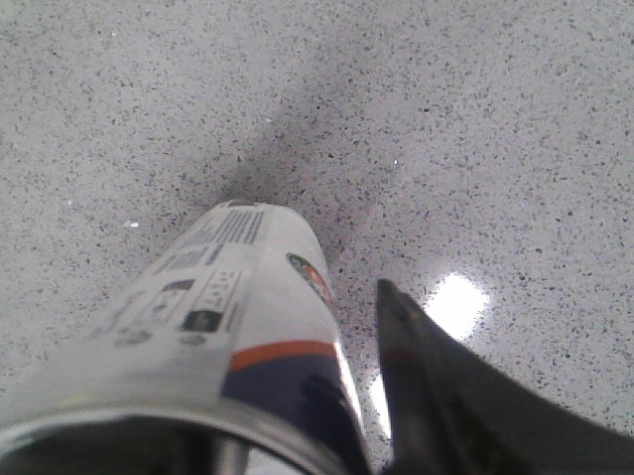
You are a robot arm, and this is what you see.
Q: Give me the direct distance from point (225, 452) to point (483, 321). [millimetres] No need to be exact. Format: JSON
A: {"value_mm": 221}
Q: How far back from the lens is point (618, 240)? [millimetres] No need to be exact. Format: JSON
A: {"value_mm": 266}
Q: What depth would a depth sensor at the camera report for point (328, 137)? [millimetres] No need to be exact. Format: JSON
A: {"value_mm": 283}
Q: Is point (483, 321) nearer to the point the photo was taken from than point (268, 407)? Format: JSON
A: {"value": false}
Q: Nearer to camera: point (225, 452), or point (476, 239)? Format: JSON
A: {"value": "point (225, 452)"}
